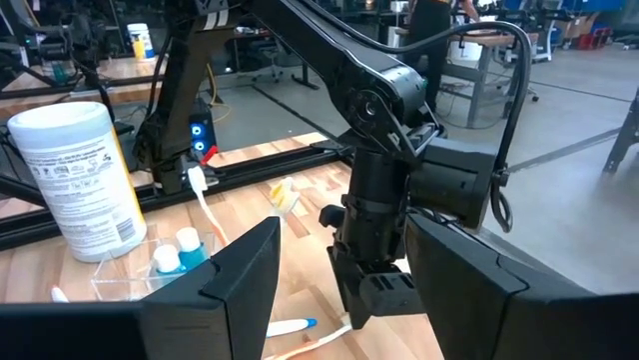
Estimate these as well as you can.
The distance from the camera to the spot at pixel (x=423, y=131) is 28.8cm.
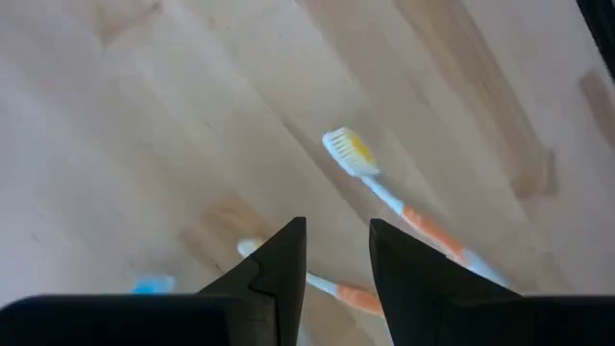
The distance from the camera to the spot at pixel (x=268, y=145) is 17.3cm.
